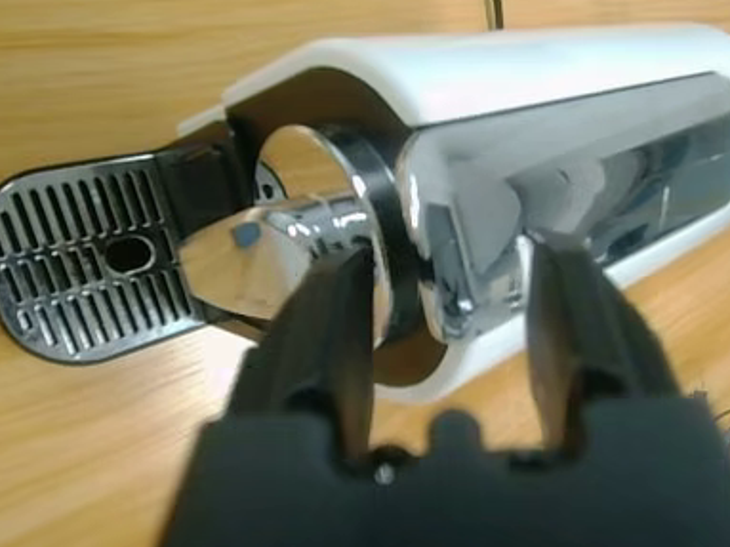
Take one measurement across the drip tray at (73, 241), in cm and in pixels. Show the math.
True size ≈ 8.3 cm
Edge pixels: (53, 169), (111, 356)
Size in the image = √((111 - 53)² + (356 - 169)²) = 196 px
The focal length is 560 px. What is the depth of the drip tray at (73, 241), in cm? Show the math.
Distance = focal length × true size / size in the image = 560 × 8.3 / 196 = 23.7 cm
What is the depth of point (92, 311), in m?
0.245
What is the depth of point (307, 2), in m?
0.326
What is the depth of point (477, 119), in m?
0.139
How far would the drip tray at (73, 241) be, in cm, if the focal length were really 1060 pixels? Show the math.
Distance = focal length × true size / size in the image = 1060 × 8.3 / 196 = 44.9 cm
